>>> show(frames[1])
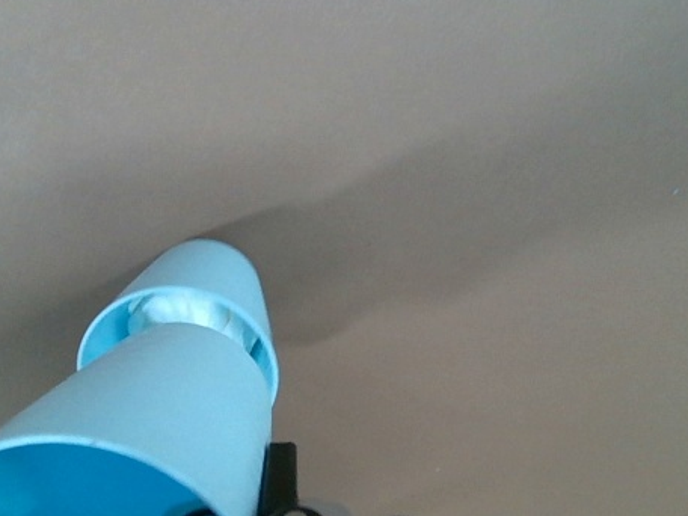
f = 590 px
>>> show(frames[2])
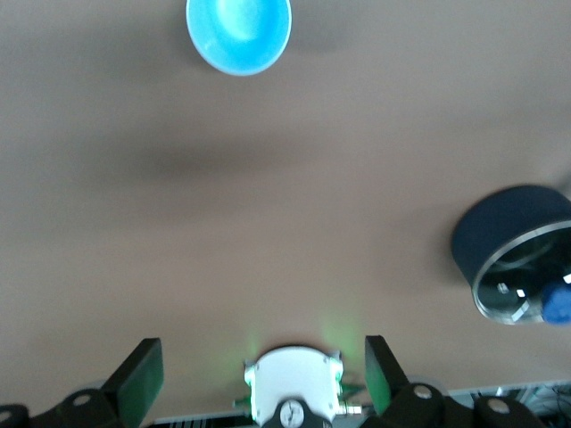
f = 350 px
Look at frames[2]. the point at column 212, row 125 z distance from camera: 37.7 cm.
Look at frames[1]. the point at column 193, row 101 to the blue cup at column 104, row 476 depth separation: 8.5 cm.
